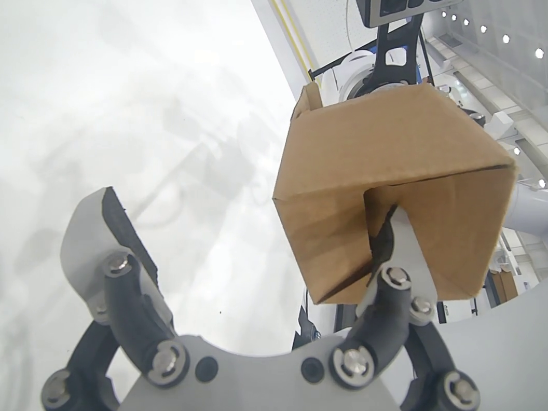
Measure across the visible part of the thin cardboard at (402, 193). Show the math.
True size ≈ 8.3 cm
Endpoints: (274, 192), (509, 195)
Size in pixels = √((509 - 274)² + (195 - 192)²) = 235 px
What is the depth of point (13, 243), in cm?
15.4
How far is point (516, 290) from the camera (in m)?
1.370
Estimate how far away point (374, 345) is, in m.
0.061
